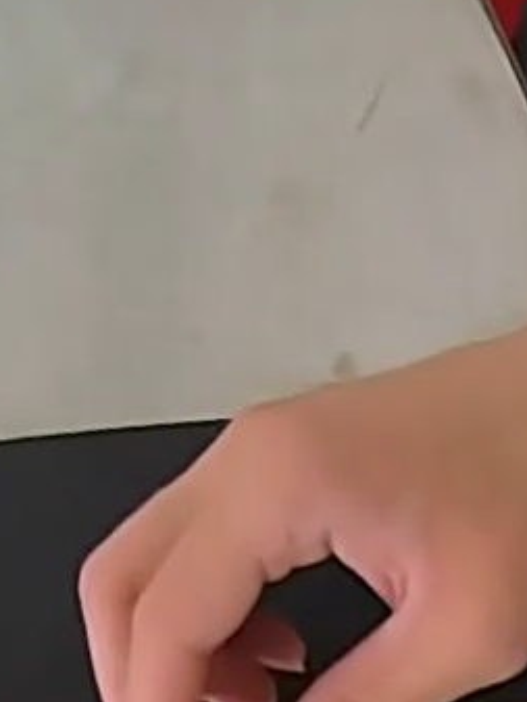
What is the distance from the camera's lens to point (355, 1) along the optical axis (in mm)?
490

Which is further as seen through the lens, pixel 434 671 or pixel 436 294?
pixel 436 294

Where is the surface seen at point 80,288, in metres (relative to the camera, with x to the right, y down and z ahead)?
(-0.062, -0.021, 0.439)

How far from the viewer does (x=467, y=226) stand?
0.461 metres

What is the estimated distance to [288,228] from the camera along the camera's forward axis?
1.470 feet

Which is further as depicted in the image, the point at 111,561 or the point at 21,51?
the point at 21,51

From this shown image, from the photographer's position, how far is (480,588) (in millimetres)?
277

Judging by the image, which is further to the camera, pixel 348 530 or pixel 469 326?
pixel 469 326

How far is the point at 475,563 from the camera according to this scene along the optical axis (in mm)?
277

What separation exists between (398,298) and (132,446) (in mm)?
110

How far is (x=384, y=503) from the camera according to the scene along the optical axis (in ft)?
0.899

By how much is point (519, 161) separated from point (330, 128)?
2.74 inches

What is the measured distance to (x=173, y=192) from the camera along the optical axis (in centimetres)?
45.6

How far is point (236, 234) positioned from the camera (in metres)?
0.446

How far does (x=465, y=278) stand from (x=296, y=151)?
7.4cm

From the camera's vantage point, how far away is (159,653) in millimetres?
275

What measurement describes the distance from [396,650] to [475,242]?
0.211 metres

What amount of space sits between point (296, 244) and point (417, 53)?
9.7 centimetres

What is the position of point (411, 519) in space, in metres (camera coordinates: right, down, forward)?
(0.030, 0.034, 0.275)

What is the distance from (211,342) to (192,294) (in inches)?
0.78

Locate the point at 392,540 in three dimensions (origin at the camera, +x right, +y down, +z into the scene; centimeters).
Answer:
(2.6, 3.8, 27.5)
